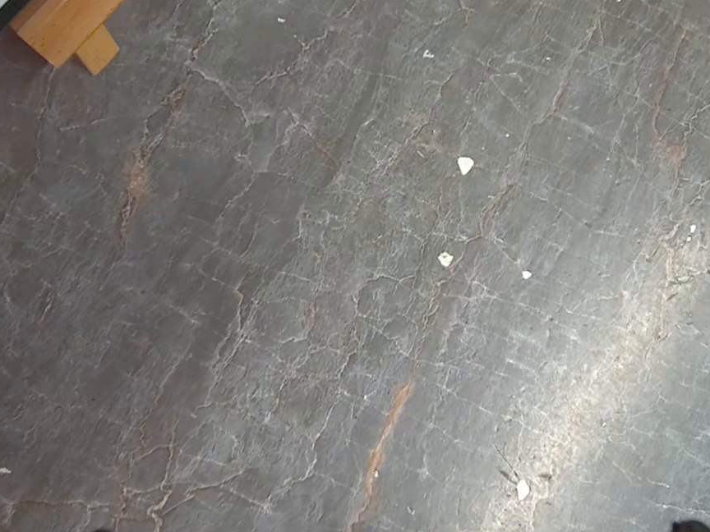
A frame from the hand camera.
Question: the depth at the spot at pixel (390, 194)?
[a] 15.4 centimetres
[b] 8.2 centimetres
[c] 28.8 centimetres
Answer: [c] 28.8 centimetres

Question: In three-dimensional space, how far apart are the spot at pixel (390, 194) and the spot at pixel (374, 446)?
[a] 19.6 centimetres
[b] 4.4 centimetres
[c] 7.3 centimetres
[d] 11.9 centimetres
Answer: [d] 11.9 centimetres

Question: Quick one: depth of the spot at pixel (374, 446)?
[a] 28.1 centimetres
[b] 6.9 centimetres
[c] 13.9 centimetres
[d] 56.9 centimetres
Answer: [a] 28.1 centimetres

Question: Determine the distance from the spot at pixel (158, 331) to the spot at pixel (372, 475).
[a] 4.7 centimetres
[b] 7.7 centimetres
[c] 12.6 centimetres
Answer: [c] 12.6 centimetres

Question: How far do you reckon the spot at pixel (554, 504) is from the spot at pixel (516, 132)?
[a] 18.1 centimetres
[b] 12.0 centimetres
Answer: [a] 18.1 centimetres

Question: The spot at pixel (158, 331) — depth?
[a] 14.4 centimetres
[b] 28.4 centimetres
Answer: [b] 28.4 centimetres

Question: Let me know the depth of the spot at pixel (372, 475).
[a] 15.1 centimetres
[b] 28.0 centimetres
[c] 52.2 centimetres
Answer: [b] 28.0 centimetres

